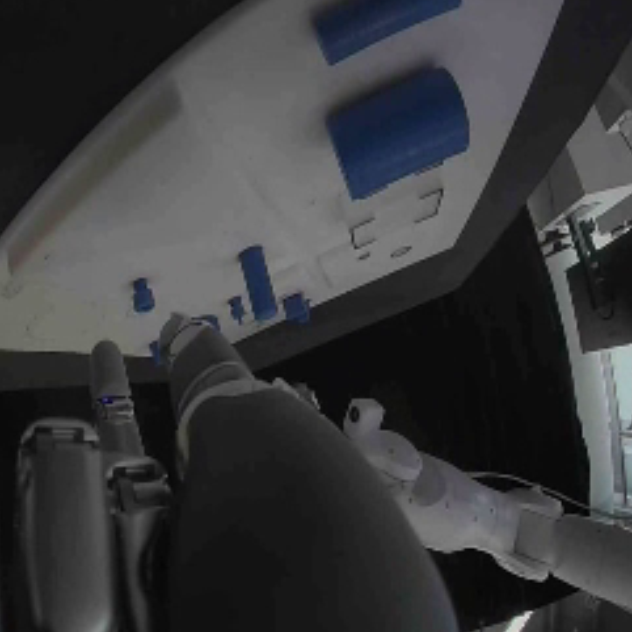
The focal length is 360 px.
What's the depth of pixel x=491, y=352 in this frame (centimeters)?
145.1 centimeters
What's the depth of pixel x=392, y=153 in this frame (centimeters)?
16.6 centimeters
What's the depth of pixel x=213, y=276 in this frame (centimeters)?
25.0 centimeters
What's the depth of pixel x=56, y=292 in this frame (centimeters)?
18.7 centimeters
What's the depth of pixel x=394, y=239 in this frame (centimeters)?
34.6 centimeters
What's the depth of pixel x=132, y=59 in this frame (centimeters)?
10.7 centimeters
